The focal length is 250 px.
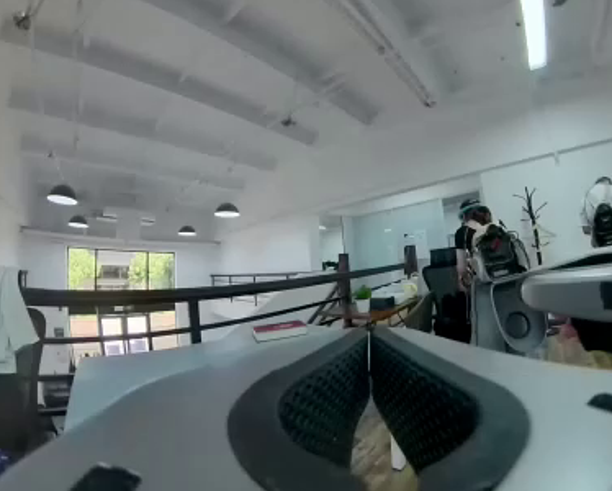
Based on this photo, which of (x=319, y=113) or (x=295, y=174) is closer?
(x=319, y=113)

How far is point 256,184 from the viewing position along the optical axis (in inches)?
273.44

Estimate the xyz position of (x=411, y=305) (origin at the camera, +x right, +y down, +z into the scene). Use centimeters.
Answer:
(87.1, 53.2, 195.9)

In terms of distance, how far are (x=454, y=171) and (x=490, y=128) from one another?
33.63 inches

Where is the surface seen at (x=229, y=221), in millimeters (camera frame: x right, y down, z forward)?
(-2366, -698, 7756)

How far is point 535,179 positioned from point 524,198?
0.32 m

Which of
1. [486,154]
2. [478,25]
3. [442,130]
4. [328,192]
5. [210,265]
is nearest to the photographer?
[478,25]

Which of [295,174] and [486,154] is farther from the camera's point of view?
[295,174]

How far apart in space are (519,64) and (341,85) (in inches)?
107.56

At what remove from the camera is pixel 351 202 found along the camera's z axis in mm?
4592

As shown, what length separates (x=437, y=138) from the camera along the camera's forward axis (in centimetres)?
326.2

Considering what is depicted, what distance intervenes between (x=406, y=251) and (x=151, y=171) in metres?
5.83

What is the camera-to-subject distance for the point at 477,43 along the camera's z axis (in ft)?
6.29

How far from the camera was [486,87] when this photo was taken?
258.9 cm

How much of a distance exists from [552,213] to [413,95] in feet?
9.30

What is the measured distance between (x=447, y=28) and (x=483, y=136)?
5.413 ft

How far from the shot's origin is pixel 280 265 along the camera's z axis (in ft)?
20.45

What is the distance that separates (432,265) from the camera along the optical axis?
6.816 ft

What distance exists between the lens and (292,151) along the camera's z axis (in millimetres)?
5683

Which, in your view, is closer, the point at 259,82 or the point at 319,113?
the point at 259,82

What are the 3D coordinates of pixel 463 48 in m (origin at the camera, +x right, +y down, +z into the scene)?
(1.868, -2.481, 2.058)

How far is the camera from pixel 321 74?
122.83 inches

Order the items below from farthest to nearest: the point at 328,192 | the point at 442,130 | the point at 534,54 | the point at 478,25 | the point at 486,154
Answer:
the point at 328,192
the point at 442,130
the point at 486,154
the point at 478,25
the point at 534,54
